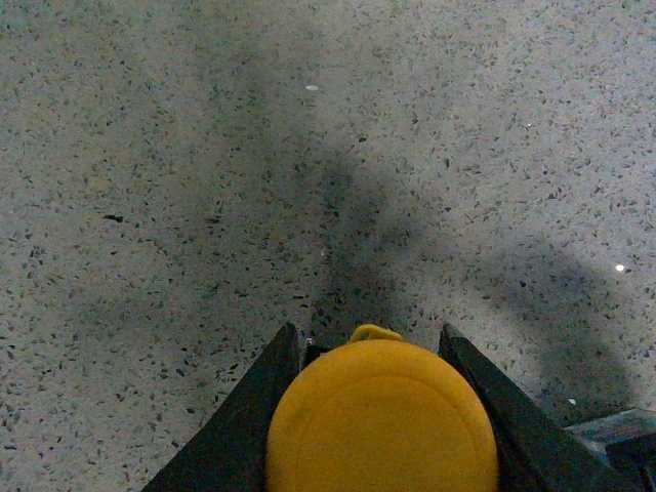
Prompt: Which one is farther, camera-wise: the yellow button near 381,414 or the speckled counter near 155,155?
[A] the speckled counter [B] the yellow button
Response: A

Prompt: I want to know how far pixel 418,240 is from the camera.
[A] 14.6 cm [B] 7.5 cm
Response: A

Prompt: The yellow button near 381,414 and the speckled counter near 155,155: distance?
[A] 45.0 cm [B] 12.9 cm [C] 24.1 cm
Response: B

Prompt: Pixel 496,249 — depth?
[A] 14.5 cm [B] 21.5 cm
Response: A

